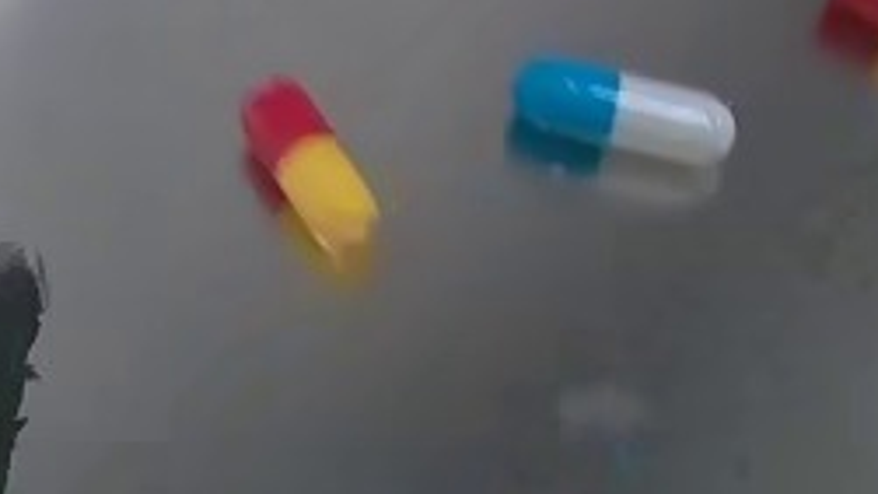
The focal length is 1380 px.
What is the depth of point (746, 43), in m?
0.155
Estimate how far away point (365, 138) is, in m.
0.143
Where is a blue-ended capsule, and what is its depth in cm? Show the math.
Pixel: (596, 106)
Edge pixels: (517, 88), (733, 134)
Size in the image = √((733 - 517)² + (134 - 88)²) = 221 px
Real size ≈ 2.3 cm
Distance from the camera = focal length × real size / size in the image = 1380 × 2.3 / 221 = 14.4 cm
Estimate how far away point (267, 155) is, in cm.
13.9
